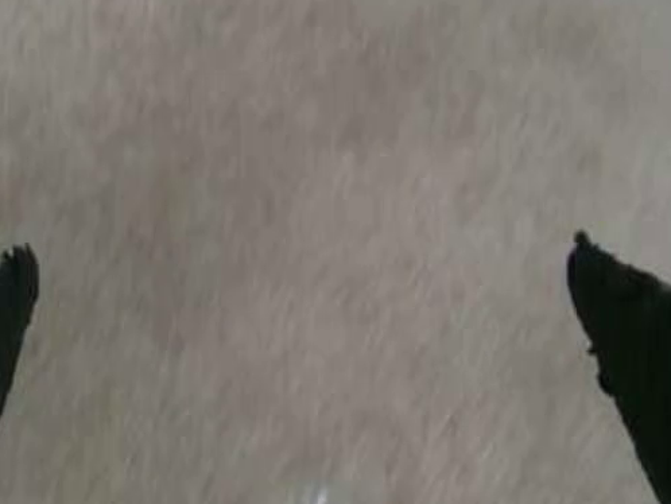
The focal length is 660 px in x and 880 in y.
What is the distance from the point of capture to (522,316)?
1.144ft

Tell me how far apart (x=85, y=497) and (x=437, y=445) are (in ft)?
0.512

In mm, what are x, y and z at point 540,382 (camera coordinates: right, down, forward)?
(98, 47, 333)

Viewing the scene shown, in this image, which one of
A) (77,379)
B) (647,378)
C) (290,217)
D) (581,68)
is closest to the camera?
(647,378)

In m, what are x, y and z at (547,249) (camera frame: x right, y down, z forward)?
(0.112, -0.001, 0.371)

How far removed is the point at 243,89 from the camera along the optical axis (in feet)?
1.249

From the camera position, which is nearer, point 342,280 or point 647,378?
point 647,378

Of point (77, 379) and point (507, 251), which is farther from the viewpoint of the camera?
point (507, 251)

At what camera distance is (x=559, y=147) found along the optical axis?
40.9 cm

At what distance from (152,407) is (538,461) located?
177mm

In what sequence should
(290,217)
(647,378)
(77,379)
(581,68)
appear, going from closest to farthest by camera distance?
(647,378), (77,379), (290,217), (581,68)

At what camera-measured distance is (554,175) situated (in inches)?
15.67

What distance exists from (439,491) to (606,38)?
284mm

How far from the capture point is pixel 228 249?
12.97 inches

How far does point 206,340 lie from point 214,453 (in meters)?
0.042

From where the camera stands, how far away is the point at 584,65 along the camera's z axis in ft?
1.470

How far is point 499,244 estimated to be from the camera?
0.367 m

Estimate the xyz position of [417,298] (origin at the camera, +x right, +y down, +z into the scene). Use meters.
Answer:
(0.040, 0.018, 0.341)

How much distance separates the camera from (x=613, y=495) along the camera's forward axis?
0.314 m

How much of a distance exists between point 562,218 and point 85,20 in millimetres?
288

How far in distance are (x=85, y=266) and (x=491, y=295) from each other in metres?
0.205

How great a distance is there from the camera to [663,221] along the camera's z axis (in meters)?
0.397

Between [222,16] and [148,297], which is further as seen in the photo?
[222,16]
